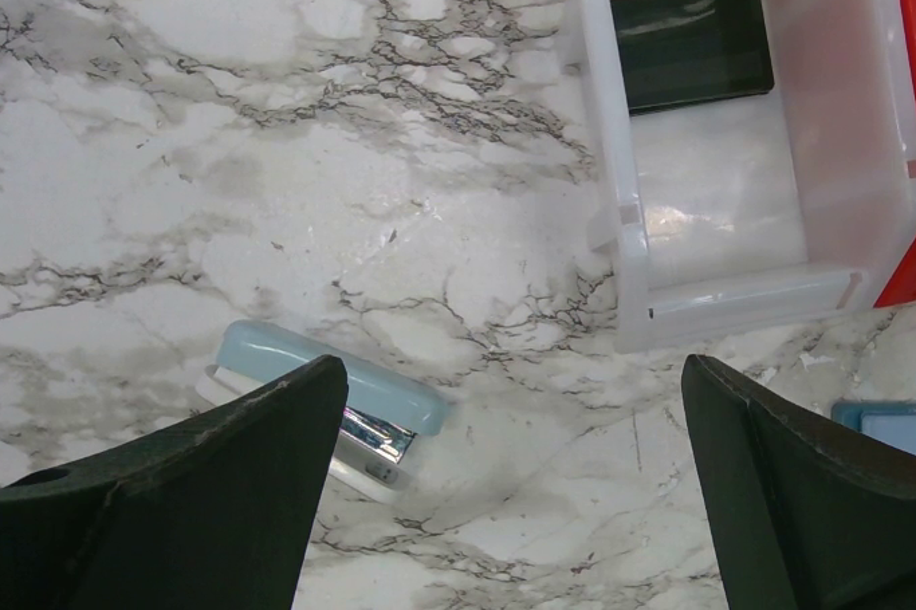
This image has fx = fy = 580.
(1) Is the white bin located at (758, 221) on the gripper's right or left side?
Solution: right
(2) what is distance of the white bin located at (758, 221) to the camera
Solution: around 29.1 cm
